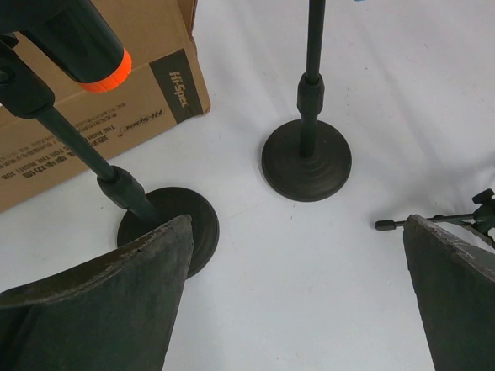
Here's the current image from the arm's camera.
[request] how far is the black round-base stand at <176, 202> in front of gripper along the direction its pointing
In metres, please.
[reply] 0.159 m
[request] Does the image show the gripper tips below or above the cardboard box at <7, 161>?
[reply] below
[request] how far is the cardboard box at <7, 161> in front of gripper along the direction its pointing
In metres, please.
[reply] 0.158 m
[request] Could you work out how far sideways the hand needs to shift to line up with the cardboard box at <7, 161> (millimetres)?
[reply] 285 mm left
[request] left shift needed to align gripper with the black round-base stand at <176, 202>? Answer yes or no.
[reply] yes
